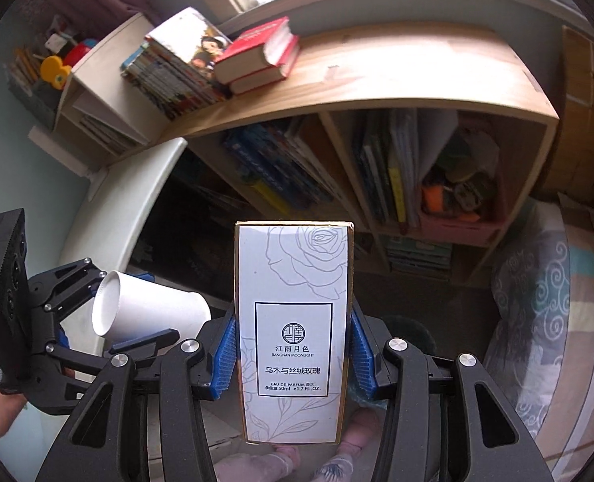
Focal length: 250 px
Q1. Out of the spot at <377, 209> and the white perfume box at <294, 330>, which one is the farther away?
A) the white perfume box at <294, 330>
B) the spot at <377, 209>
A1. B

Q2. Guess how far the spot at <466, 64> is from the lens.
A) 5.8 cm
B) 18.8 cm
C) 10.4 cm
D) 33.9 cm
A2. B

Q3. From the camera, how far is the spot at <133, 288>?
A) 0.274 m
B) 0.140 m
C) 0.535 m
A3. B

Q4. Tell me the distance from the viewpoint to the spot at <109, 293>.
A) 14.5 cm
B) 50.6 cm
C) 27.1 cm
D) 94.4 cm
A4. A

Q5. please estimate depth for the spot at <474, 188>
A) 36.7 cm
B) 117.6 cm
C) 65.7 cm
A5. A

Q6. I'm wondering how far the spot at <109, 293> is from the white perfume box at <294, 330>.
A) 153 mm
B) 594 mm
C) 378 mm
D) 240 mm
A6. A

